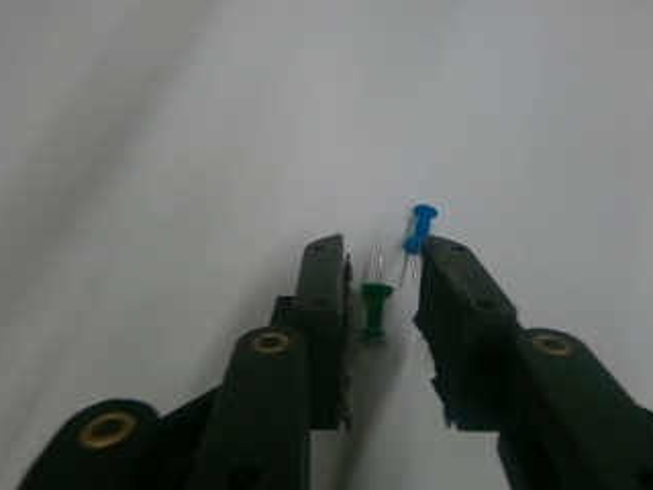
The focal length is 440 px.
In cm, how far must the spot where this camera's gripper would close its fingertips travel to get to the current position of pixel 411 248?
1.5

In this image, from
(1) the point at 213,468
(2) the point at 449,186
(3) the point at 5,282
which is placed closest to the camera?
(1) the point at 213,468

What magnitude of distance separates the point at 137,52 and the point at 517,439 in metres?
0.145

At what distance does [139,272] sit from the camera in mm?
115

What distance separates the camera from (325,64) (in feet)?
0.473

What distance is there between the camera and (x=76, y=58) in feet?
0.444

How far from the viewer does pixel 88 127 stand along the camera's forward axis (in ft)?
0.418

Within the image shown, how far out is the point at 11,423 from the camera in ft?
0.328

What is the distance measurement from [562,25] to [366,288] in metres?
0.136

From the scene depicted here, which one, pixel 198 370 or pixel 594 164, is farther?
pixel 594 164

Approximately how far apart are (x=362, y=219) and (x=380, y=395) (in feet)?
0.157

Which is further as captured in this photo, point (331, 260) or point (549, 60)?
point (549, 60)

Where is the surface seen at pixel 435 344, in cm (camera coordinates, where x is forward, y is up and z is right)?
(8.8, -2.0, 2.2)

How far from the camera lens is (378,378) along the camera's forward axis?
111mm

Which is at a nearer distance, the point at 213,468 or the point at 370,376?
the point at 213,468

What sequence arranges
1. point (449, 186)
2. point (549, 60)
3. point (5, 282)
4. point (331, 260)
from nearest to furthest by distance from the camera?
point (331, 260) → point (5, 282) → point (449, 186) → point (549, 60)

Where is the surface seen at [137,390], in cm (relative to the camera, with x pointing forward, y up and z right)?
(10.5, -3.4, -4.4)

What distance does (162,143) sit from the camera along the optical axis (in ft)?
0.420

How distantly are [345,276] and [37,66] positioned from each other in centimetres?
11.3

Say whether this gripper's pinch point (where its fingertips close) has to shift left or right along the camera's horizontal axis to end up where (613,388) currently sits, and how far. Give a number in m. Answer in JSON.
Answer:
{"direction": "right", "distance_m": 0.024}

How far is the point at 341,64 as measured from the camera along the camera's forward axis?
0.145 metres

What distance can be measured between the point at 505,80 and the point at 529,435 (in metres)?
0.126

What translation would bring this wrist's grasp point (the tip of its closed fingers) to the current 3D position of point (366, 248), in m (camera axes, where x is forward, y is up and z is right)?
(0.011, 0.006, -0.004)

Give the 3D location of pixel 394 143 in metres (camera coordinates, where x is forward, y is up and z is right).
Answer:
(0.136, 0.031, 0.021)

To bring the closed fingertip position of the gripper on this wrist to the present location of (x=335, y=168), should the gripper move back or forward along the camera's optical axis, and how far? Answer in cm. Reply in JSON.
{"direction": "forward", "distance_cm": 1.9}

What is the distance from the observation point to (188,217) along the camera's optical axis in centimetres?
12.1

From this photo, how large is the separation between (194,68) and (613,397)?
136mm
